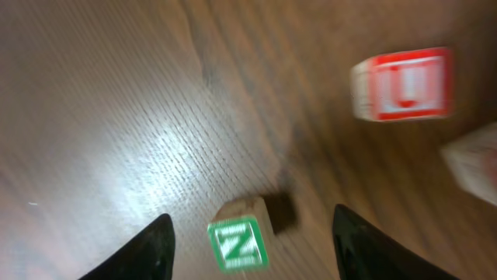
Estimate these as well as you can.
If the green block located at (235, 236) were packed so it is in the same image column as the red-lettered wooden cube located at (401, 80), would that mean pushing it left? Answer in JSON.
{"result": "no"}
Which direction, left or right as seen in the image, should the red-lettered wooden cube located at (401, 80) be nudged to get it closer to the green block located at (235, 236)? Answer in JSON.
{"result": "left"}
